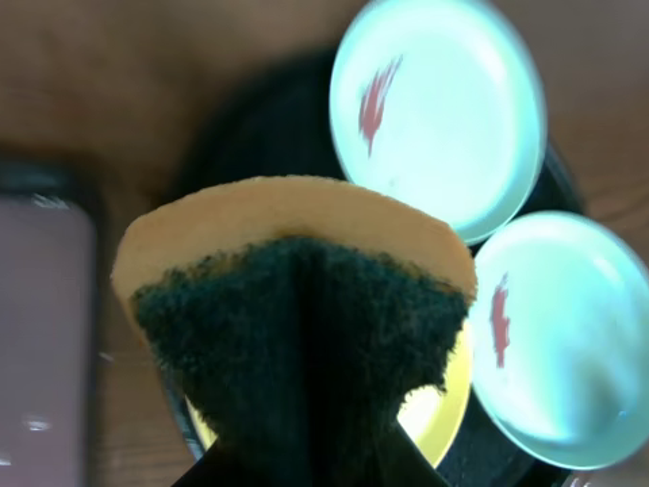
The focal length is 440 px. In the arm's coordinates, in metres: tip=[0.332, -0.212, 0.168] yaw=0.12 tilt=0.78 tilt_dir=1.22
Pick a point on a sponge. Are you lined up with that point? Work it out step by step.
Sponge: at (299, 311)
Where the gripper would land, going straight down: (188, 365)
Offset right in the picture ≈ -0.014 m (measured in the arm's xy plane; from this camera angle, the point appears right of the landing spot)
Offset up in the picture ≈ 0.017 m
Picture right, in the arm's axes = (cos(yaw), sin(yaw)) = (cos(0.12), sin(0.12)) = (0.993, 0.120)
Picture up, in the arm's axes = (-sin(yaw), cos(yaw)) = (-0.120, 0.993)
Move = offset right × picture right + offset up × picture up = -0.014 × (0.993, 0.120) + 0.017 × (-0.120, 0.993) = (-0.016, 0.015) m
Goal = tip + move = (0.332, -0.212) + (-0.016, 0.015) = (0.316, -0.197) m
Distance to move = √((-0.016)² + 0.015²) = 0.022 m
Lined up (within 0.02 m)? 0.022 ≥ 0.02, so no
